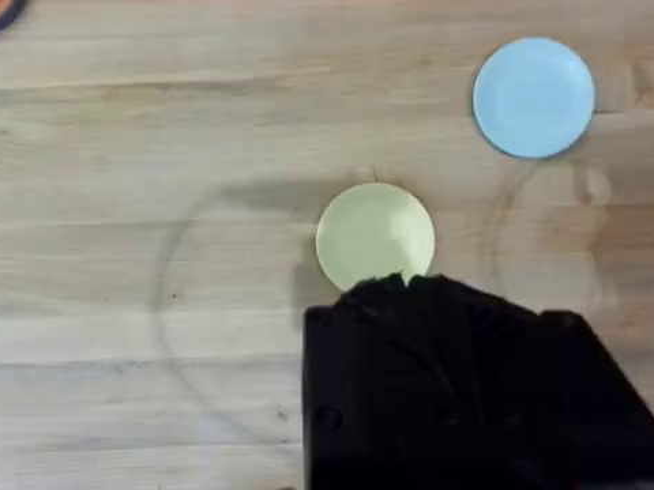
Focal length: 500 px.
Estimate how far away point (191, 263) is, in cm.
49.5
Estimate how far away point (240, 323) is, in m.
0.497
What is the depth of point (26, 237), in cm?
49.6
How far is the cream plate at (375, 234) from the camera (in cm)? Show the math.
Actual size ≈ 11.6 cm
Opposite edges: (315, 243), (432, 224)
Size in pixels = √((432 - 315)² + (243 - 224)²) = 119 px
Depth = focal length · actual size / size in pixels = 500 · 11.6 / 119 = 48.7 cm
